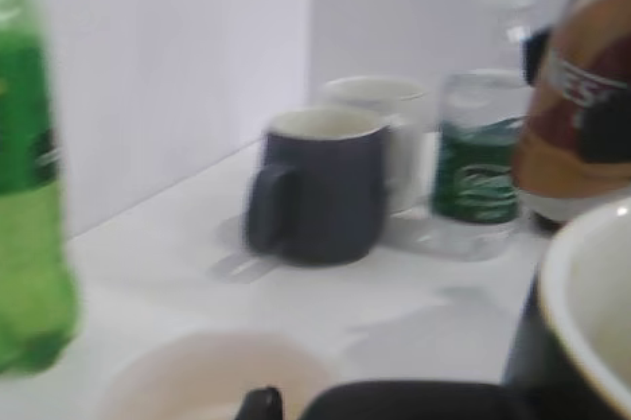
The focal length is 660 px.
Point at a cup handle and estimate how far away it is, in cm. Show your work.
Position in the image: (272, 189)
Opposite edges: (260, 253), (277, 166)
Size in pixels = sqrt((277 - 260)^2 + (253 - 166)^2) = 89 px
Actual size: about 5.3 cm
Depth = focal length * actual size / size in pixels = 660 * 5.3 / 89 = 39.3 cm
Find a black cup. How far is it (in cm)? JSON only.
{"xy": [316, 197], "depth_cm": 41.0}
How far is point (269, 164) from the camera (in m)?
0.409
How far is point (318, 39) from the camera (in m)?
0.754
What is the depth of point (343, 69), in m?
0.756
